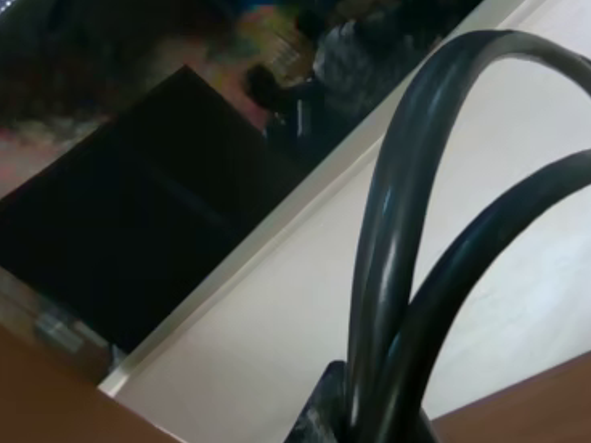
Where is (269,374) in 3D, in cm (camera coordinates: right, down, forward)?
(-3.9, 24.6, 86.0)

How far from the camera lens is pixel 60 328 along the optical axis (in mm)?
1101

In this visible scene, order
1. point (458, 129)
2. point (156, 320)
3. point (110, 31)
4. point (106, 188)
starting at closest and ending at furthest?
1. point (458, 129)
2. point (110, 31)
3. point (106, 188)
4. point (156, 320)

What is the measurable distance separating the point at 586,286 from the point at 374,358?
578mm

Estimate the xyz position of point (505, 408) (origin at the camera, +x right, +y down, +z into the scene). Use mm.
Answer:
(279, 250, 668)

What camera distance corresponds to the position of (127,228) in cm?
101.1

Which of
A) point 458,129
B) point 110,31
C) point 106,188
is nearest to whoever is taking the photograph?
point 458,129

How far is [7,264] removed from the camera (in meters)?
1.137

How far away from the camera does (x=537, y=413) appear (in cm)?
61.5

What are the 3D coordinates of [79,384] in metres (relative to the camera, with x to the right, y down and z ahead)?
(-0.401, 0.307, 1.059)

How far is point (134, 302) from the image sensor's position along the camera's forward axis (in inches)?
42.40

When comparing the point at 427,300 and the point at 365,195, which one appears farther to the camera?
the point at 365,195

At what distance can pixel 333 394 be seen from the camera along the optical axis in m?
0.080

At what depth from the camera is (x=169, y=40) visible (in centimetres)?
74.6

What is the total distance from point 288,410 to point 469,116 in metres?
0.618

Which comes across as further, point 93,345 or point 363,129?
point 93,345

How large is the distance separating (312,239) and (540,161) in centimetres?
28.8

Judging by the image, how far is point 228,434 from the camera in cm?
101.7

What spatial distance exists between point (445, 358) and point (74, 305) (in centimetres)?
77.9

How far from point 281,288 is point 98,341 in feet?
1.927

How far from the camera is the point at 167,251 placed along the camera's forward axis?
999mm

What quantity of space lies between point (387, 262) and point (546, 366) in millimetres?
676

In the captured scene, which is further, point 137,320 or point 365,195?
point 137,320
